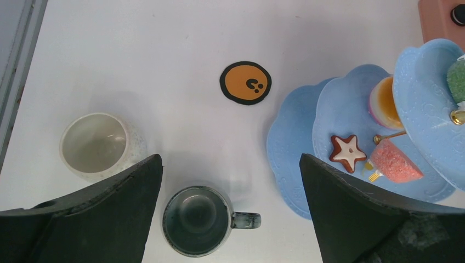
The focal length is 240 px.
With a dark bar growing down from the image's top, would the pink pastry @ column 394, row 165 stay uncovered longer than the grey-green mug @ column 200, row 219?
No

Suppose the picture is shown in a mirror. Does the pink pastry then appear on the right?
No

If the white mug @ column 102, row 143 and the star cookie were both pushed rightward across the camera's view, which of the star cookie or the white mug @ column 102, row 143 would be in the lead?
The star cookie

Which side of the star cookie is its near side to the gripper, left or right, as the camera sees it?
Left

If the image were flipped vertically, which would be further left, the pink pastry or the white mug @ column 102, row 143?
The white mug

